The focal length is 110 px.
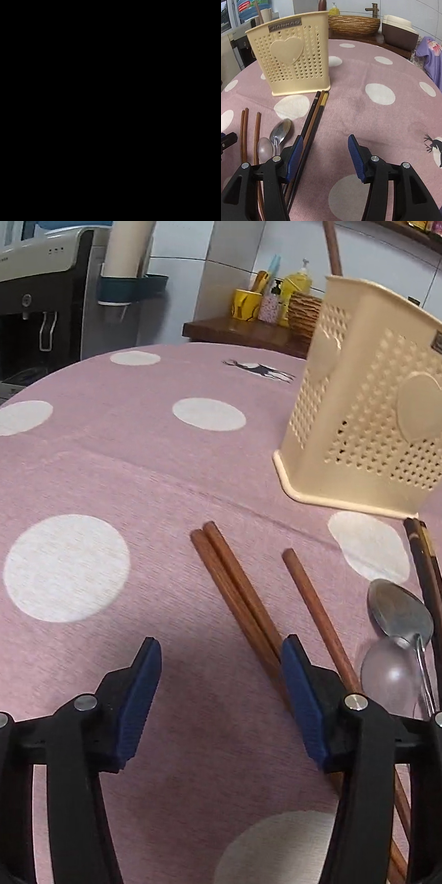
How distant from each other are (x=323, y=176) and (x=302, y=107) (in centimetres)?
12.5

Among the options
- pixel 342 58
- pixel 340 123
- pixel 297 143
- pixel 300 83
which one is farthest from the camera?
pixel 342 58

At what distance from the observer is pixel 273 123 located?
177 millimetres

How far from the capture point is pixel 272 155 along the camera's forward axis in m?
0.130

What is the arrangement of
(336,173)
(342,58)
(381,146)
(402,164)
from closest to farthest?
1. (402,164)
2. (336,173)
3. (381,146)
4. (342,58)

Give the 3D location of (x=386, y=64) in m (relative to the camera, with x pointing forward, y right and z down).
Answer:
(0.316, 0.184, -0.153)

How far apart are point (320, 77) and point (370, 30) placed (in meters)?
0.615

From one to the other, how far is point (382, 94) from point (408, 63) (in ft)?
0.921

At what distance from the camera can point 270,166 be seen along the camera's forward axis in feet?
0.209

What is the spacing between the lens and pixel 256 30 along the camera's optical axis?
0.360 feet

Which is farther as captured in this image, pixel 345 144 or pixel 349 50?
pixel 349 50

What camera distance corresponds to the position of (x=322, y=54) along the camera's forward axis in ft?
0.540

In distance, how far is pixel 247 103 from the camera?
214mm

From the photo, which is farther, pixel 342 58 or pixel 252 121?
pixel 342 58

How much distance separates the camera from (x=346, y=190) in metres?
0.109

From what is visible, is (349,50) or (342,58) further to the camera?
(349,50)

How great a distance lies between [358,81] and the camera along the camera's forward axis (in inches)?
9.68

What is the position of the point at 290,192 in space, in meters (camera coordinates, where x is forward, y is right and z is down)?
(0.104, -0.049, 0.102)

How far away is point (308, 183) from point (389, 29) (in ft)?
2.243

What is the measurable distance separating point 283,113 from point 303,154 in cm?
9.0

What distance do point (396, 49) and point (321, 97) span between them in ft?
1.864

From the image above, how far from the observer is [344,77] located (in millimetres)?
258

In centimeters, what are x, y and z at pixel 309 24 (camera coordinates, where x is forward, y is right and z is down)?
(12.2, -2.9, -12.2)
